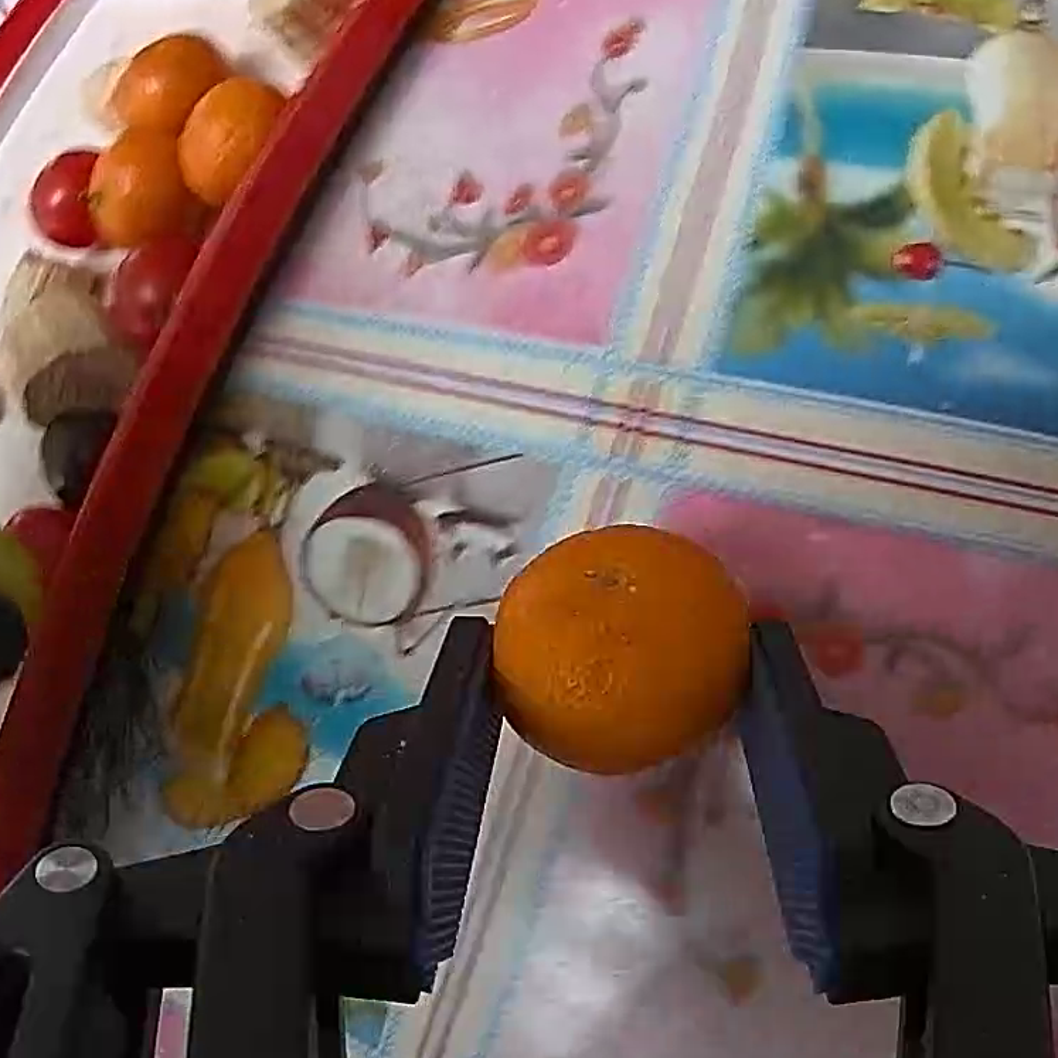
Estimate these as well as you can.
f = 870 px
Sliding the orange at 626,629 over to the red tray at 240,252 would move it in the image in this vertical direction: up.
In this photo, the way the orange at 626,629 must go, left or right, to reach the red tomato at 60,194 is left.
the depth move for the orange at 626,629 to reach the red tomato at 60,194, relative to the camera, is farther
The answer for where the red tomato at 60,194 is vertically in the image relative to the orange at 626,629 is up.
